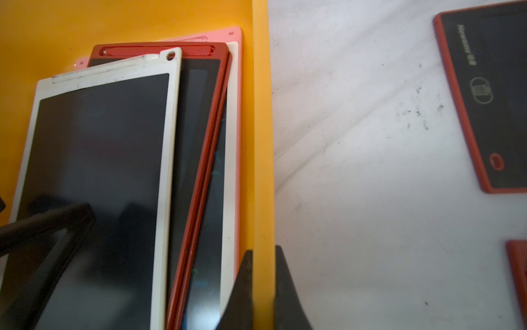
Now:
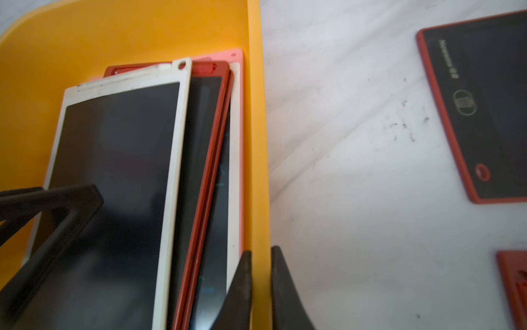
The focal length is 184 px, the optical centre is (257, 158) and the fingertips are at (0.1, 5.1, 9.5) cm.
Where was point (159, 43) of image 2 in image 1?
[151, 20]
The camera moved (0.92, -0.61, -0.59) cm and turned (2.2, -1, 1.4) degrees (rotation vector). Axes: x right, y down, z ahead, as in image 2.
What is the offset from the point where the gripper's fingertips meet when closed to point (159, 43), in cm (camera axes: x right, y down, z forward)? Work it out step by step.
Match in image 1: (151, 20)
Lens distortion: small
Corrected for the turn = (151, 20) rotated by (-2.2, 1, -1.4) degrees = (155, 34)
Parallax in y = 34 - 43 = -9 px, too small to triangulate
Depth by eye ≈ 17.9 cm
Right of the camera ≈ -9.5 cm
Down from the camera ≈ -10.4 cm
Offset = (right, down, depth) - fingertips = (-9.5, -10.4, 17.9) - (0.1, 5.1, 9.5) = (-9.6, -15.5, 8.4) cm
Would closing now pinch that exact spot? no
